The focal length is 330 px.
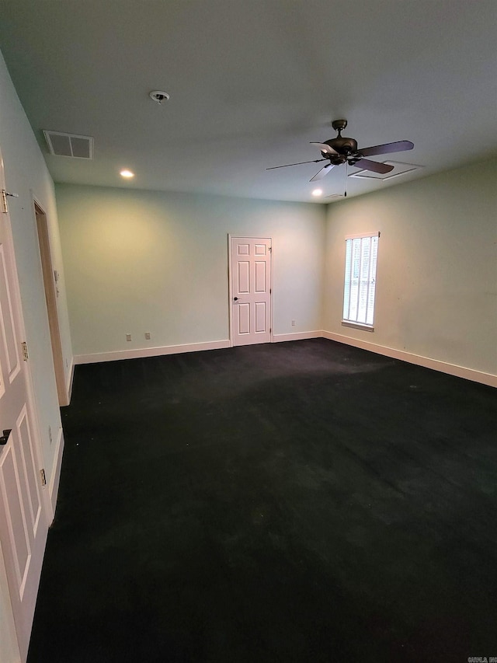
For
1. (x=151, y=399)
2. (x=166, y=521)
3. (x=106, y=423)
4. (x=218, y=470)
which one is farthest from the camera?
(x=151, y=399)

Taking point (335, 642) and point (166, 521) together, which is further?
point (166, 521)

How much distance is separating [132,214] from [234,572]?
512 cm

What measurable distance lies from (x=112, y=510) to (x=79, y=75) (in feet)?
9.39

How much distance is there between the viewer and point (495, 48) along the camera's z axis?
1959mm

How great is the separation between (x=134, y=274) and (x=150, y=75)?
3.59 m

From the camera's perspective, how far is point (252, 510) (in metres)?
2.10

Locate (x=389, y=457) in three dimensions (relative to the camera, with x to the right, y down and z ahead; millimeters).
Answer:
(1155, 1031, 2684)

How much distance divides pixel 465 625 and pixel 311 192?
18.1ft

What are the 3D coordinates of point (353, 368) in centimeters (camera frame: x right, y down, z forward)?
(162, 56, 504)

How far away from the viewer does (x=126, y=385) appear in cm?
434

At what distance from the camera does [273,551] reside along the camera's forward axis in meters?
1.79

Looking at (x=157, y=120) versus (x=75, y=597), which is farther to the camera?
(x=157, y=120)

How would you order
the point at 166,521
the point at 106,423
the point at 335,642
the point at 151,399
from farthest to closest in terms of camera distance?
1. the point at 151,399
2. the point at 106,423
3. the point at 166,521
4. the point at 335,642

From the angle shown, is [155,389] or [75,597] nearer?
[75,597]

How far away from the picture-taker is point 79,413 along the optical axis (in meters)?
3.53

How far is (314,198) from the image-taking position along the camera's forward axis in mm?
6109

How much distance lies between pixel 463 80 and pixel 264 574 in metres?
3.36

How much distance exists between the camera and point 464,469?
253 centimetres

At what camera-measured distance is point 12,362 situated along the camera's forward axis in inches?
60.1

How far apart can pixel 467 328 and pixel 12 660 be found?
5.18m

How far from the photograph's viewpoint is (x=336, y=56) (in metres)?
2.01

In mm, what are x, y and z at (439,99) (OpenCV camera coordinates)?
(1484, -1802, 2551)
